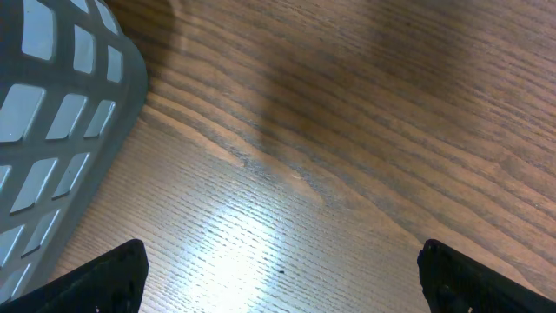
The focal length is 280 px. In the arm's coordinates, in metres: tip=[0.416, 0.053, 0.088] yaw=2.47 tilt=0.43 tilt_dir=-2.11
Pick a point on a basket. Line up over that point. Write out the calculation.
Basket: at (52, 122)
Where the gripper would land: (287, 202)
Offset right in the image ≈ -0.093 m
Offset up in the image ≈ 0.046 m
Image right, in the arm's axes = (cos(yaw), sin(yaw)) = (cos(2.47), sin(2.47)) = (-0.783, 0.622)
Image up, in the arm's axes = (-sin(yaw), cos(yaw)) = (-0.622, -0.783)
Move = offset right * image right + offset up * image up = -0.093 * (-0.783, 0.622) + 0.046 * (-0.622, -0.783) = (0.044, -0.094) m
Target = tip + move = (0.416, 0.053) + (0.044, -0.094) = (0.460, -0.041) m
Distance to move = sqrt(0.044^2 + (-0.094)^2) = 0.104 m
Lined up before moving (within 0.02 m)? 0.104 >= 0.02, so no
